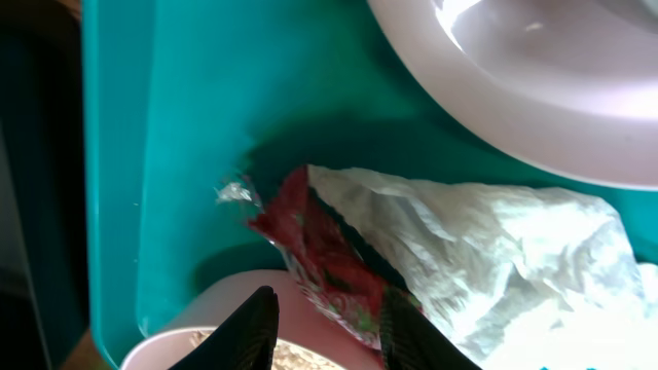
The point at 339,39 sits 112 millimeters from the camera.
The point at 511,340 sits 123 millimeters from the camera.
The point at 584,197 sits 117 millimeters from the camera.
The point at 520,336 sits 123 millimeters from the camera.
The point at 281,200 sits 124 millimeters from the camera.
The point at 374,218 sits 120 millimeters from the camera.
